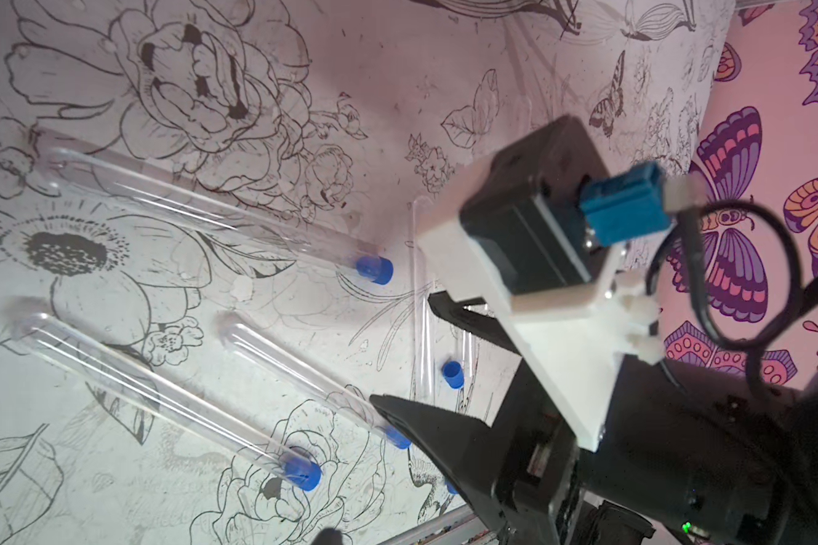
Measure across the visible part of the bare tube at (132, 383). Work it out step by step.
Physical size ≈ 15.5 cm
Endpoints: (20, 322), (317, 484)
Apparent size = √((317 − 20)² + (484 − 322)²) = 338 px
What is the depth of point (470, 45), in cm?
27.4
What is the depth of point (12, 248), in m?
0.142
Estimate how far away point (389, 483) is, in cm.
32.2
